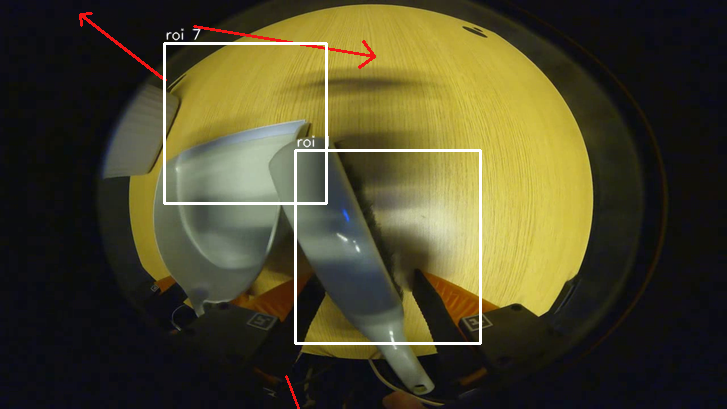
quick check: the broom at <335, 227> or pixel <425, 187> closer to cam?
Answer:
the broom at <335, 227>
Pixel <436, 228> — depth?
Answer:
14.7 cm
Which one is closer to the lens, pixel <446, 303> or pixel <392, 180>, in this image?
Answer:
pixel <446, 303>
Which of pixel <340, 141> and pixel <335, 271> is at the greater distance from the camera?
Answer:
pixel <340, 141>
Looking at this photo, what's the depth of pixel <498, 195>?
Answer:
14.6 cm
